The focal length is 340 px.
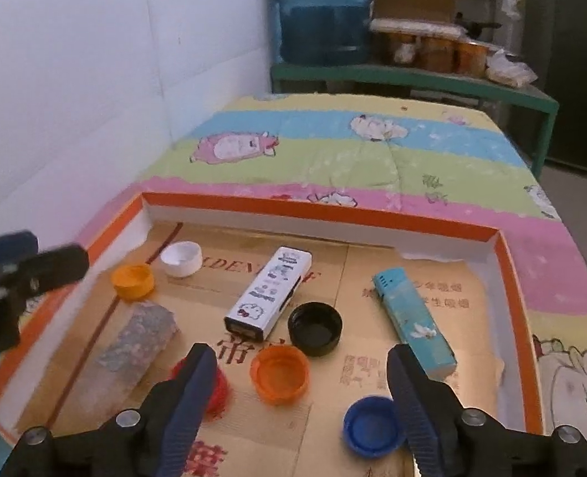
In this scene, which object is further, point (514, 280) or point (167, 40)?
point (167, 40)

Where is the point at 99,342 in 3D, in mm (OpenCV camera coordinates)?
(-129, 66, 192)

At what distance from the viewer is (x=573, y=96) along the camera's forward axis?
1270 mm

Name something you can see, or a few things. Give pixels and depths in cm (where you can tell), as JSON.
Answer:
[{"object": "orange cap", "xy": [281, 373], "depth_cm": 16.7}, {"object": "red cap", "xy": [217, 389]}, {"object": "blue cap", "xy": [374, 424], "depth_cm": 14.1}]

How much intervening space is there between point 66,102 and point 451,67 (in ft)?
3.008

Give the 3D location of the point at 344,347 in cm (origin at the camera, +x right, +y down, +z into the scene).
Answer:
(2.9, 6.1, 18.5)

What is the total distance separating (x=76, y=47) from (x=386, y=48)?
32.07 inches

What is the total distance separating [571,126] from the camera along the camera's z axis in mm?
1371

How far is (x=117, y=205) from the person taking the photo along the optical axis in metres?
0.349

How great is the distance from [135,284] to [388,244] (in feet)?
0.602

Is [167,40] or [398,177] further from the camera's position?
[167,40]

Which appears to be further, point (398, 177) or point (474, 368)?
point (398, 177)

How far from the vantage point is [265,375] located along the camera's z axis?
0.167 m

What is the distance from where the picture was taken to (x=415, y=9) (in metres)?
0.785

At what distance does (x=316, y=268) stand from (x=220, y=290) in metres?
0.069

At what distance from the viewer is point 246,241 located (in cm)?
27.0

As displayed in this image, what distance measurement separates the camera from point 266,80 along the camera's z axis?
0.847m

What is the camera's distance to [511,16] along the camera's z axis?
125.6 centimetres
